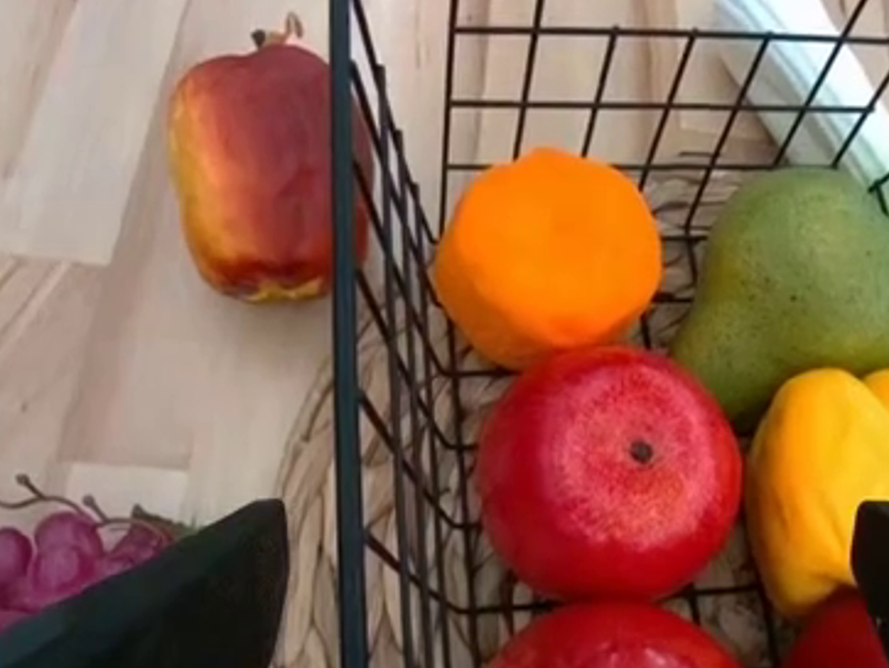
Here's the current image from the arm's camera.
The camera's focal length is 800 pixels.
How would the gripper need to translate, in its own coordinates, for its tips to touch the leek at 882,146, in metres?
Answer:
0.135 m right, 0.038 m up, 0.226 m forward.
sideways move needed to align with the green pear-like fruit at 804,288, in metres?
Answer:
0.083 m right.
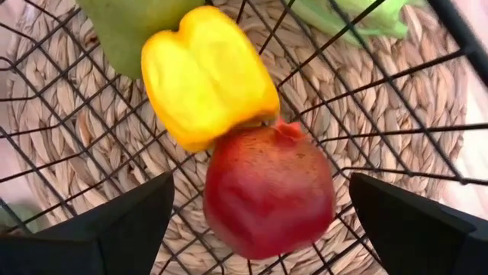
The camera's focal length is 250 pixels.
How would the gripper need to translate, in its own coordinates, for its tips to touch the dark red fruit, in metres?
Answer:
0.000 m right, 0.005 m down, 0.000 m forward.
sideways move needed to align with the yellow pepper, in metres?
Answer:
0.028 m left.
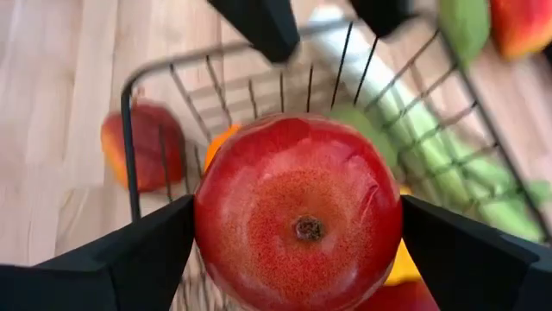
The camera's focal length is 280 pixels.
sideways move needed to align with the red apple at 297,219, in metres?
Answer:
0.004 m left.
